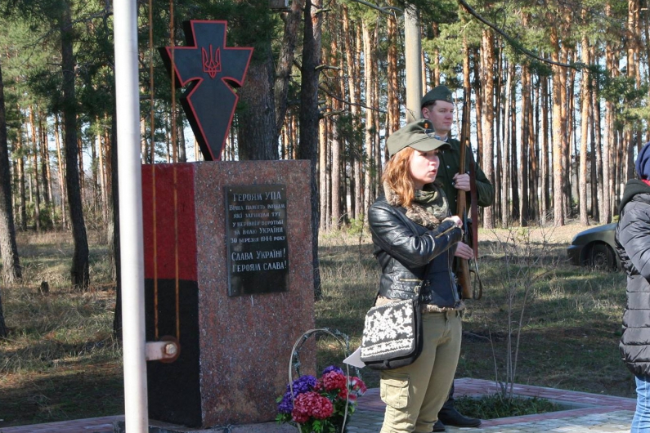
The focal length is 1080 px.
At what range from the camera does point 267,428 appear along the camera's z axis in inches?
293

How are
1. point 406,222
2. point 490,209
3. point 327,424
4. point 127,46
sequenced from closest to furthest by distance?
point 127,46
point 406,222
point 327,424
point 490,209

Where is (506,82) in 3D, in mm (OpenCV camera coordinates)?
(8832, -6500, 52728)

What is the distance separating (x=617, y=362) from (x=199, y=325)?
6275 mm

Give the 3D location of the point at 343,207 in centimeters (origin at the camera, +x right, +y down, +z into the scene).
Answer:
(95, -43, 5467)

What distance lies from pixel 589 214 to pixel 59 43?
4014cm

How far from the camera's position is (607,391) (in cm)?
1020

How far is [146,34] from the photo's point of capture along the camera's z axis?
10685 mm

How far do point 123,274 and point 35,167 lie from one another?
55.6 metres

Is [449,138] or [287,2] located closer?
[449,138]

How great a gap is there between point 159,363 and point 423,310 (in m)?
3.23

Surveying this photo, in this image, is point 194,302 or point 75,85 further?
point 75,85

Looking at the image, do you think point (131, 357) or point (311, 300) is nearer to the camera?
point (131, 357)

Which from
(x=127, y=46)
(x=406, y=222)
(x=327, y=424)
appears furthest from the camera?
(x=327, y=424)

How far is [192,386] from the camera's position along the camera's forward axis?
724 cm

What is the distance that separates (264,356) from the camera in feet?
24.5

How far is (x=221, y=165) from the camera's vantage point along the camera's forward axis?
723 centimetres

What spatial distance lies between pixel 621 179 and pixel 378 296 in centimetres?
4301

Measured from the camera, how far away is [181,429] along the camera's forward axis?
727 cm

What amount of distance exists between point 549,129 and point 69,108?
42.9 meters

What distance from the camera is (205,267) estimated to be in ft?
23.6

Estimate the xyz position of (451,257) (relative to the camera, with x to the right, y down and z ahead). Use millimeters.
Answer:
(611, 199, 5206)

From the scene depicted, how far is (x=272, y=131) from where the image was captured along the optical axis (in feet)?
48.6
